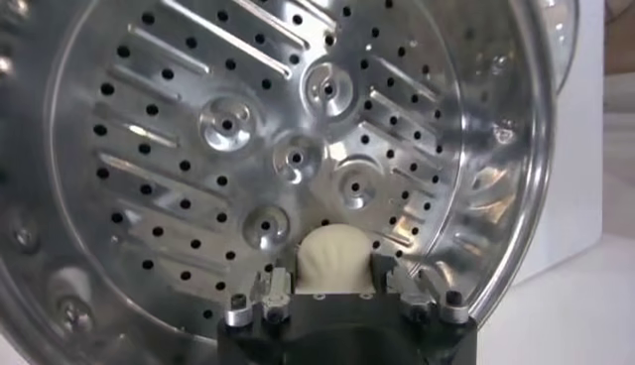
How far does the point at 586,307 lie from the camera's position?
0.466 meters

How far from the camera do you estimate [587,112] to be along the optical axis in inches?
20.58

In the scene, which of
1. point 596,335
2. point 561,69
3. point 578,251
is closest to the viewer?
point 596,335

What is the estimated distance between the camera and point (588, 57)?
0.502 meters

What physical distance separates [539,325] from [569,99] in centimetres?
34.6

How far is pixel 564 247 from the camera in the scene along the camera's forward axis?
1.846ft

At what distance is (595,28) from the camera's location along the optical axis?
1.626 feet

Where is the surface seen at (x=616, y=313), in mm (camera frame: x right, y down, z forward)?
(406, 172, 444)

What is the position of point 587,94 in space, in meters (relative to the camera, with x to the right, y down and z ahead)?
(0.427, -0.150, 0.516)

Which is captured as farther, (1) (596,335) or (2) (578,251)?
(2) (578,251)

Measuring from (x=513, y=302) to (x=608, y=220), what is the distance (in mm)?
283

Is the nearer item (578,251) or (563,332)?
(563,332)

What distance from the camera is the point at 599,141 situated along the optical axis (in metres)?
0.545

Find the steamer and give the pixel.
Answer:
(228, 124)

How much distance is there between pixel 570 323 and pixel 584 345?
39 millimetres

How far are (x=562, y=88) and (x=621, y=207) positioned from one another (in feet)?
1.022

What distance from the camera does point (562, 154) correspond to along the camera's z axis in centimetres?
52.0

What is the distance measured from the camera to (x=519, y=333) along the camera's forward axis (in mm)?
457
